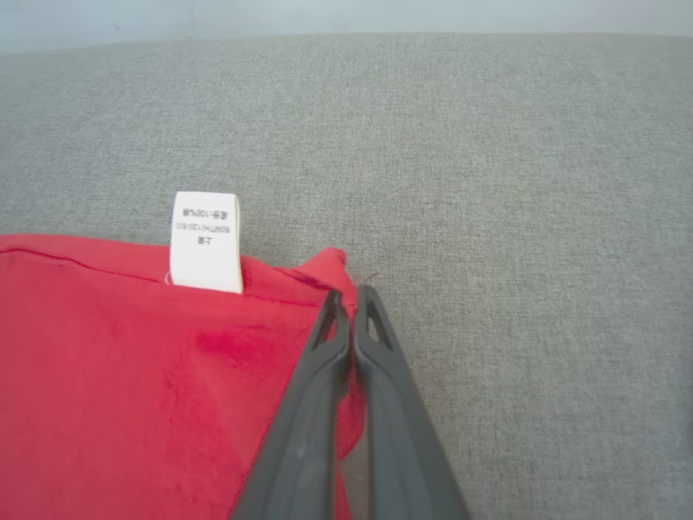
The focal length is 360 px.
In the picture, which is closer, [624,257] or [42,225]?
[624,257]

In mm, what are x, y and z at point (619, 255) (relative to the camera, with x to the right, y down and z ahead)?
(118, -2, 146)

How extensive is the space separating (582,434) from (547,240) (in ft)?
0.254

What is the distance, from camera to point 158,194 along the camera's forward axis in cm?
18.2

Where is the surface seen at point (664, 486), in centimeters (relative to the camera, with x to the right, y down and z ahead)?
(10.7, 7.7, 11.0)

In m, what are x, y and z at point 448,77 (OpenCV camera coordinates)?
(0.063, -0.112, 0.213)

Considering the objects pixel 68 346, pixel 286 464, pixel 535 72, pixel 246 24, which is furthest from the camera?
pixel 246 24

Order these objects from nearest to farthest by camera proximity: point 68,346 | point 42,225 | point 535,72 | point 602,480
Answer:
point 602,480, point 68,346, point 42,225, point 535,72

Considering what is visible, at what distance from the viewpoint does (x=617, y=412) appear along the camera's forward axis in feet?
0.396

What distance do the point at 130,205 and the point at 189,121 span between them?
0.062 meters

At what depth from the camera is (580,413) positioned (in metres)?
0.121

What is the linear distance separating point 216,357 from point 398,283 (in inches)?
2.93

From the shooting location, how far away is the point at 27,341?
0.137 meters

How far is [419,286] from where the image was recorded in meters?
0.147

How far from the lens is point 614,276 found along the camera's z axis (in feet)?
0.467

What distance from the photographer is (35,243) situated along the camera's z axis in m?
0.156

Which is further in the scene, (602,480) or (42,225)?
(42,225)

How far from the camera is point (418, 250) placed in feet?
0.506

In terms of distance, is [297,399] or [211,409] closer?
[297,399]

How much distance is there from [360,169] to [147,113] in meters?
0.139

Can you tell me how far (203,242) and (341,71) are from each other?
0.163 metres

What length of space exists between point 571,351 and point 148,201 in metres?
0.201

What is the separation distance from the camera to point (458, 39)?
241mm
